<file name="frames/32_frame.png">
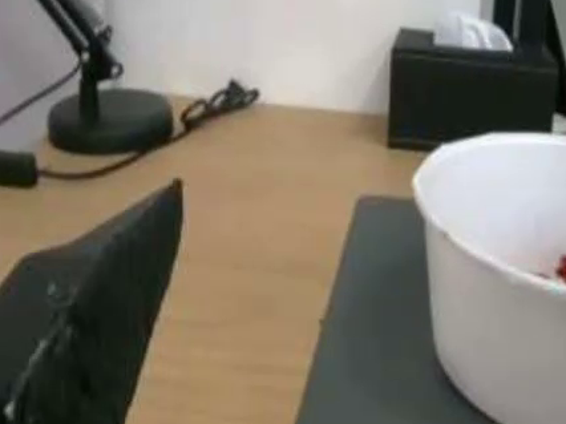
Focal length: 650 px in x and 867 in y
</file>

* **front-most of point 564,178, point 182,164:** point 564,178
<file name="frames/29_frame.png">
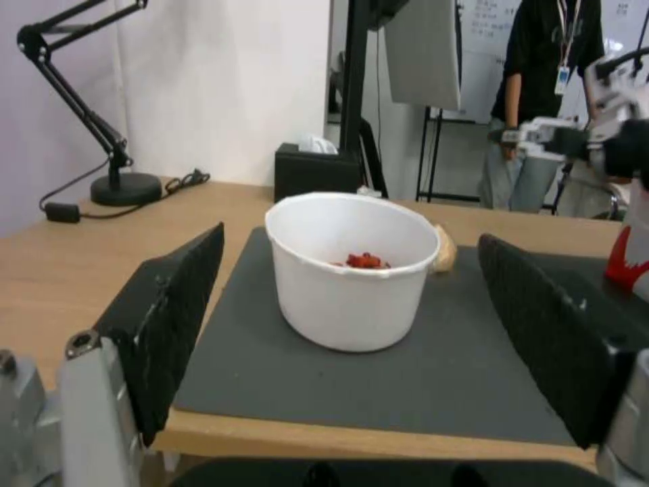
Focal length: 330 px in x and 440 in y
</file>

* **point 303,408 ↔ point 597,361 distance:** 0.273 metres
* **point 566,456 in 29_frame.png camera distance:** 0.297 metres
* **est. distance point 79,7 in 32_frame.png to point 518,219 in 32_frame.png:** 0.550 metres
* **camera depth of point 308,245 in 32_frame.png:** 0.593 metres
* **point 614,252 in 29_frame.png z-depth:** 0.587 metres
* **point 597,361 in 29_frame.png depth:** 0.083 metres
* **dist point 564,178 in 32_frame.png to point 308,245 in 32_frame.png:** 0.228 metres
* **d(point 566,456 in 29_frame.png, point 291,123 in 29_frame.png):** 0.753 metres
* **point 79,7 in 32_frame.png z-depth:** 0.799 metres
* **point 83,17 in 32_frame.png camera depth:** 0.796 metres
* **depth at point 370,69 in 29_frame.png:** 2.784 metres
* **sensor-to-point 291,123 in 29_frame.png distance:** 0.866 metres
